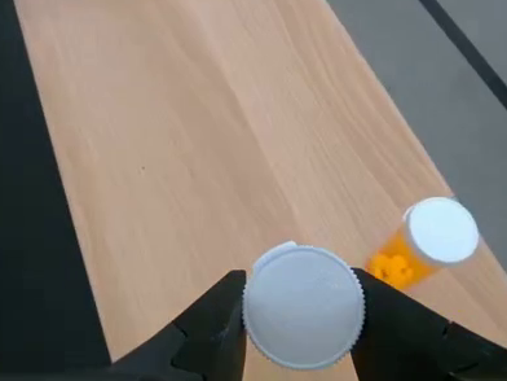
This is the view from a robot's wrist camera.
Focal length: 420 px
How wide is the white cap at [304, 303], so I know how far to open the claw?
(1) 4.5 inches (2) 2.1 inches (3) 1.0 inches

3

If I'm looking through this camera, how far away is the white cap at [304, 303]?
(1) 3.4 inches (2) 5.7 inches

1

